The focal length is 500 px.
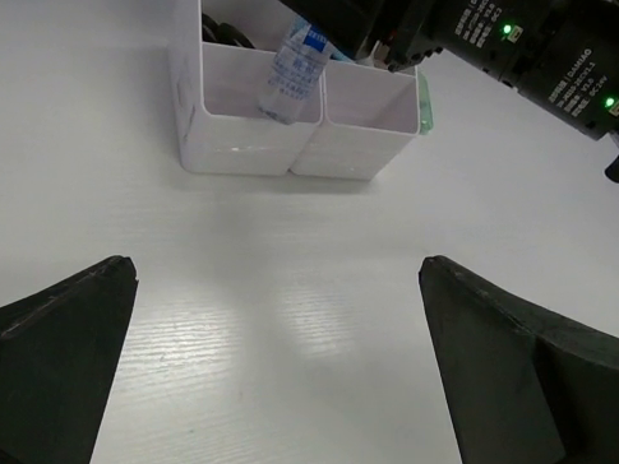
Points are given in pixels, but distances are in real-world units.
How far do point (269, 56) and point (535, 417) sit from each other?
32.3 centimetres

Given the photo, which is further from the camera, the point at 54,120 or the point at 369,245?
the point at 369,245

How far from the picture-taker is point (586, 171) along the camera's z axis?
2.079 feet

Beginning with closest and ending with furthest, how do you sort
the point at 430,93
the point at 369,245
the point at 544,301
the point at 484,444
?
the point at 484,444, the point at 369,245, the point at 544,301, the point at 430,93

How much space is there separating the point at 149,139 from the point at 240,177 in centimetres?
7.7

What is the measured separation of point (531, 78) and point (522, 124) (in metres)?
0.42

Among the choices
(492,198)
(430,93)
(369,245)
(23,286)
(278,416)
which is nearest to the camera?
(23,286)

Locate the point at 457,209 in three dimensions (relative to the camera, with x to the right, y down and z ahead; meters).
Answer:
(0.145, -0.022, 0.493)

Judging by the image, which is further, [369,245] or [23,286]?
[369,245]

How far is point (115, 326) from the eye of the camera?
0.14 meters

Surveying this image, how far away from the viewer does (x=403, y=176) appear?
1.594 feet

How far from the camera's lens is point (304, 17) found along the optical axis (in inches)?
11.24

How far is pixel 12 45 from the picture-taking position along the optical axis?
37.3cm

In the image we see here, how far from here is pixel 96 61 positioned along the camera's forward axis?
0.40m

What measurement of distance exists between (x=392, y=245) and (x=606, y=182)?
37.9cm

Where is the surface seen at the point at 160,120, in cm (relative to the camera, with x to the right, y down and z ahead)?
(-12.1, -9.1, 39.7)

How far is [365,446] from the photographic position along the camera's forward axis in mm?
338

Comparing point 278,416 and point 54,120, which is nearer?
point 278,416

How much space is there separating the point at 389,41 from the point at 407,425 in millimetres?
258

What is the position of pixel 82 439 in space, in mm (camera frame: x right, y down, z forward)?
(-52, 48, 114)

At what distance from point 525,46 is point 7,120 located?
33.4cm

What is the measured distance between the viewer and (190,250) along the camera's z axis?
13.93 inches

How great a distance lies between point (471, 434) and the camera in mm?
111
